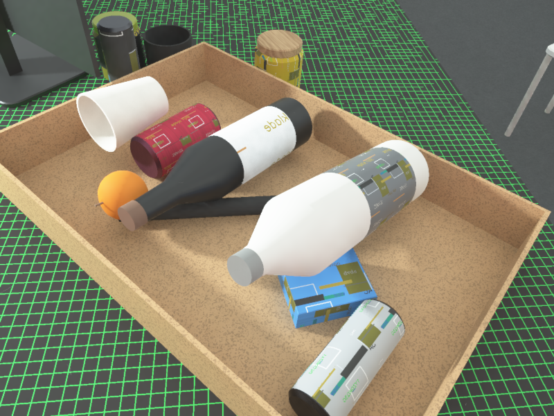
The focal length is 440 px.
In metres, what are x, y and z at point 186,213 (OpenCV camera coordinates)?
(-0.116, 0.008, 0.572)

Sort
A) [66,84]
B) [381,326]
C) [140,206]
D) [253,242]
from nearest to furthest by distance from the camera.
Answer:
[253,242] < [381,326] < [140,206] < [66,84]

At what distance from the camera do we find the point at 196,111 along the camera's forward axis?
2.118ft

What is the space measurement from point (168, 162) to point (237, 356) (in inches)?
11.11

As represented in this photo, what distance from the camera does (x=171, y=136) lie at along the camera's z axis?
0.609m

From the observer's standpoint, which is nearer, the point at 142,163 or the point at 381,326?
the point at 381,326

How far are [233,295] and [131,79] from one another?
0.395 meters

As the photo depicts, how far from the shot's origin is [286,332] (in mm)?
484

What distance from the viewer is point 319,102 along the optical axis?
67.5cm

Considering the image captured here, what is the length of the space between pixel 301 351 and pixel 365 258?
15.2cm

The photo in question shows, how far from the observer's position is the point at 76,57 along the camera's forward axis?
0.661 meters

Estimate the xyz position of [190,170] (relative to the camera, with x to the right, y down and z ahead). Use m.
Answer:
(-0.102, -0.044, 0.522)

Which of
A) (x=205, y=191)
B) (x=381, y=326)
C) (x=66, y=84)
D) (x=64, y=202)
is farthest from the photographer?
(x=66, y=84)

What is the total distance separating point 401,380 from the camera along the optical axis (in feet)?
1.490

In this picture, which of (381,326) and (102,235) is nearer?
(381,326)

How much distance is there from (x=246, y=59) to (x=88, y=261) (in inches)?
22.27

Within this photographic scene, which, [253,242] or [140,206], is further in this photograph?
[140,206]

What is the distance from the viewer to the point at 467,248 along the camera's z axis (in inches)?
22.89

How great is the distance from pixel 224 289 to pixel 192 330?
0.201 feet

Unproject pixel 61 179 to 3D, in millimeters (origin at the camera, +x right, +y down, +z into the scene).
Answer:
(-304, -40, 625)

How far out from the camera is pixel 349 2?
1131 mm

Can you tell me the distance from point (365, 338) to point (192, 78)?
0.567 meters

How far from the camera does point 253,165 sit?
573 mm
